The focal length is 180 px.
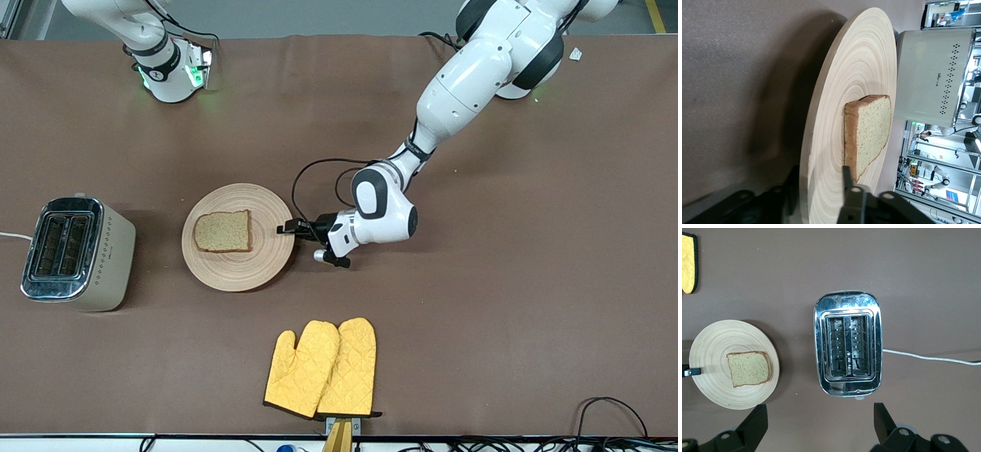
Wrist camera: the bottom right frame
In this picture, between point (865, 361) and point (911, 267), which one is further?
point (911, 267)

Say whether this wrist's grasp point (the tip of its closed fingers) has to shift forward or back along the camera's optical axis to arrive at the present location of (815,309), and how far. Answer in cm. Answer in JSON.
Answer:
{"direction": "forward", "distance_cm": 24.6}

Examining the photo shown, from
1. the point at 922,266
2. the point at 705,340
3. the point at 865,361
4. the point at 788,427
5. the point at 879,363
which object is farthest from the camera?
the point at 788,427

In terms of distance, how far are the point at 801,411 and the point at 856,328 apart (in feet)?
1.193

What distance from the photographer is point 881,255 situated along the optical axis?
1.800 ft

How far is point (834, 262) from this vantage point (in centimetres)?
55.9

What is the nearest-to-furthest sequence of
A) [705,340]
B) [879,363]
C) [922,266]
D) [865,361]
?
[879,363] → [865,361] → [922,266] → [705,340]

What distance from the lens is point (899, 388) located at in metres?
0.606

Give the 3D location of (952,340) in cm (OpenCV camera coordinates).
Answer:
(38.5, 0.0, 57.4)

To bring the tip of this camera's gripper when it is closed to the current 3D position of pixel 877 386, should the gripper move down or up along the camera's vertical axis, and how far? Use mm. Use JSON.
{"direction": "down", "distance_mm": 48}

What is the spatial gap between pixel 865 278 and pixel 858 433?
533 mm

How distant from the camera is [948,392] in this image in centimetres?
59.9

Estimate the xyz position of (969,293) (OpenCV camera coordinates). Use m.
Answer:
(0.420, -0.146, 0.551)

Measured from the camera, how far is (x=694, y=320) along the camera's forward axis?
2.007 ft

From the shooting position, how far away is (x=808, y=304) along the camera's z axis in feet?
1.910

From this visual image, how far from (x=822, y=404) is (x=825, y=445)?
0.515 feet

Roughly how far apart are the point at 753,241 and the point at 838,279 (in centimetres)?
29.4

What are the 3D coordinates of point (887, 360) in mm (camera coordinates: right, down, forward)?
(180, 64, 594)

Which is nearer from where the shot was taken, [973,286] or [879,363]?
[879,363]

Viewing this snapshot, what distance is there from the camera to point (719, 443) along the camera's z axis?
9.7 centimetres

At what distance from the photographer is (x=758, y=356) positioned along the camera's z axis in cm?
57.8

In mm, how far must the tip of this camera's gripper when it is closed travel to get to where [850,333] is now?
267

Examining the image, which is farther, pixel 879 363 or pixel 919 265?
pixel 919 265

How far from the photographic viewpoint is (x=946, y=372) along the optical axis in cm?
59.0

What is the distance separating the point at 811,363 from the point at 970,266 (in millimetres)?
577

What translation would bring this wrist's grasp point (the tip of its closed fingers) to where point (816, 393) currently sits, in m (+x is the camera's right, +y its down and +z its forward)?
(-0.045, 0.123, 0.461)

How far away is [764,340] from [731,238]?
0.338 meters
